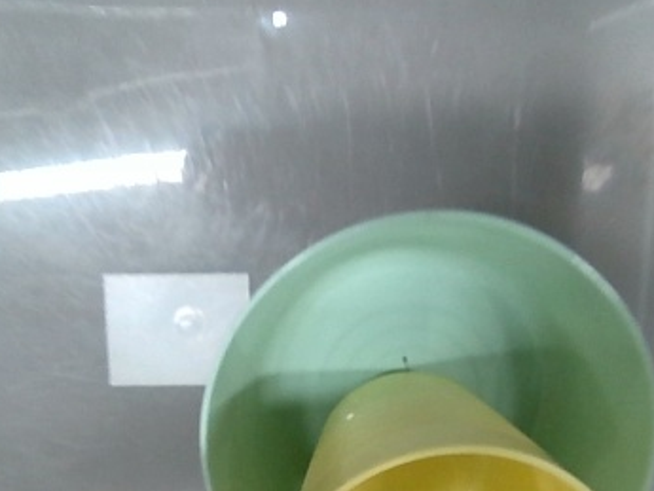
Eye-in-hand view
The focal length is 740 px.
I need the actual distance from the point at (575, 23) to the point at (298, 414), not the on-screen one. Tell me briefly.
Roughly 145 mm.

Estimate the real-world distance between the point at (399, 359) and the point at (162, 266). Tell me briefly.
Just about 80 mm.

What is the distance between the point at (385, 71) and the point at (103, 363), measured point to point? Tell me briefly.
Somewhere around 125 mm.

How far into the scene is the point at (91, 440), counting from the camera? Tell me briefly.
Approximately 233 mm.

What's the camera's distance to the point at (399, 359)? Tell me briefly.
233 mm.

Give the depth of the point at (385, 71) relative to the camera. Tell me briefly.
Its depth is about 224 mm.

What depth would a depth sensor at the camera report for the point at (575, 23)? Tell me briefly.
223 mm.

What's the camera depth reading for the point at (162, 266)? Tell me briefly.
I'd say 228 mm.

